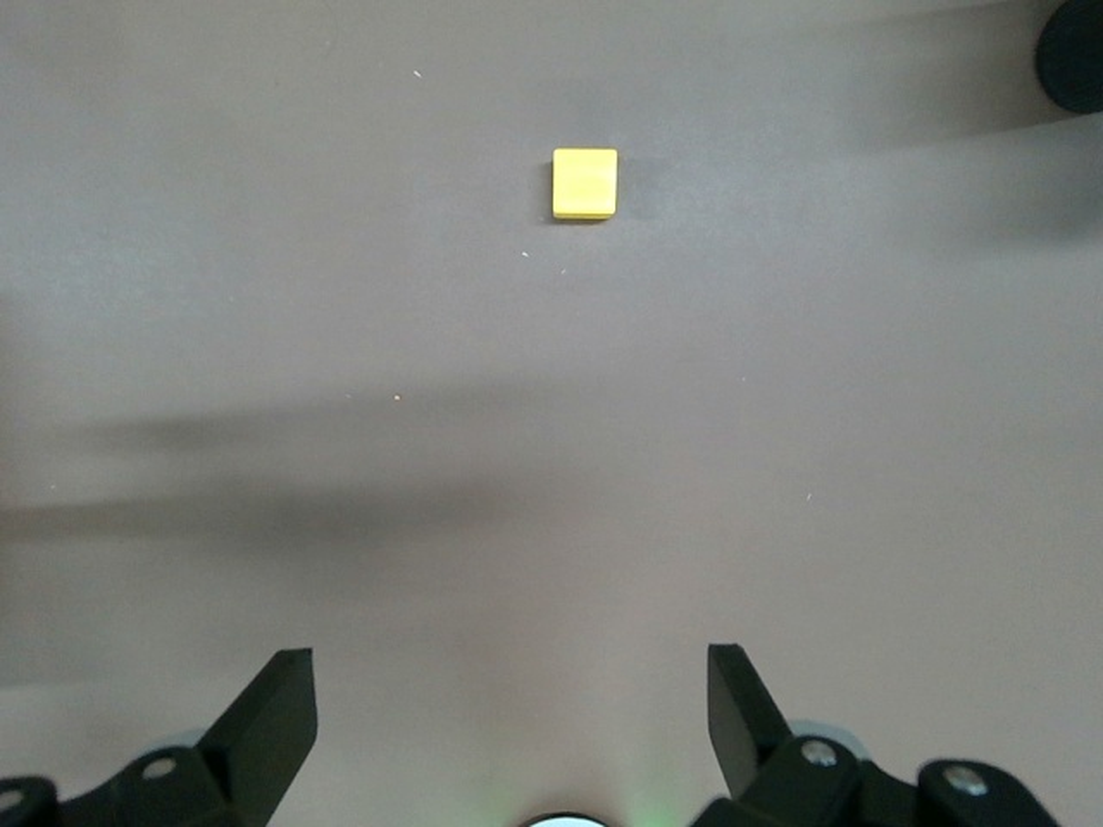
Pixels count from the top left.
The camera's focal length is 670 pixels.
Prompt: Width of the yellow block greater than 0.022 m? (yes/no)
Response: Yes

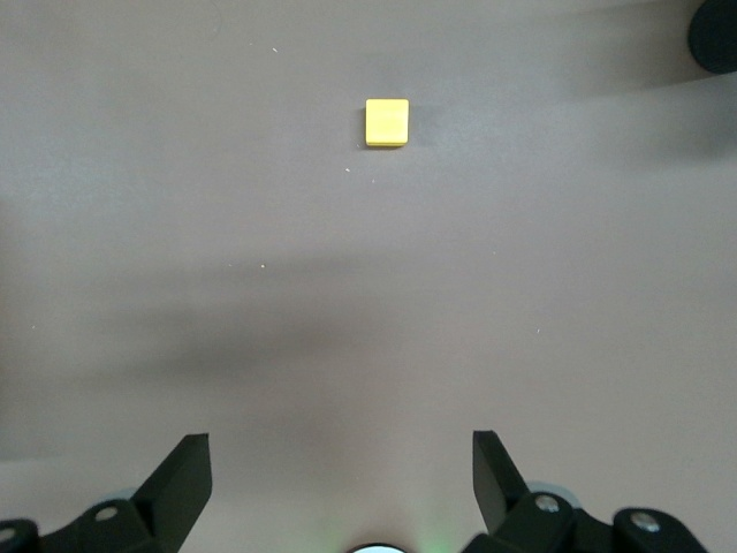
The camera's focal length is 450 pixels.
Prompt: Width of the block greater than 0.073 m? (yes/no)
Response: No

